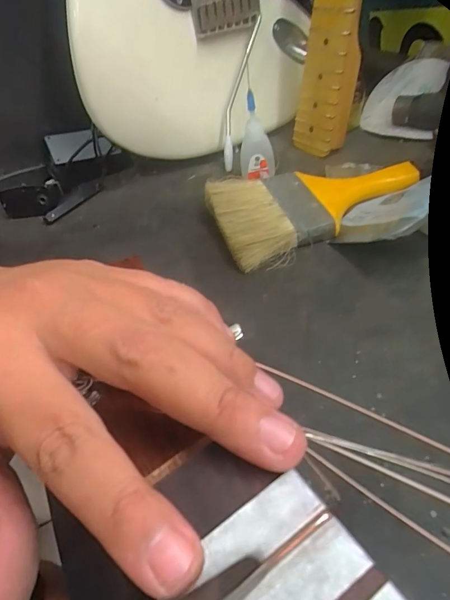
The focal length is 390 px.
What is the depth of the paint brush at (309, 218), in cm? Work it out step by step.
Opposite edges: (205, 201), (419, 181)
Physical size across the view ≈ 19.5 cm
Apparent size = √((419 − 205)² + (201 − 181)²) = 215 px
Distance from the camera = focal length × physical size / apparent size = 390 × 19.5 / 215 = 35.4 cm
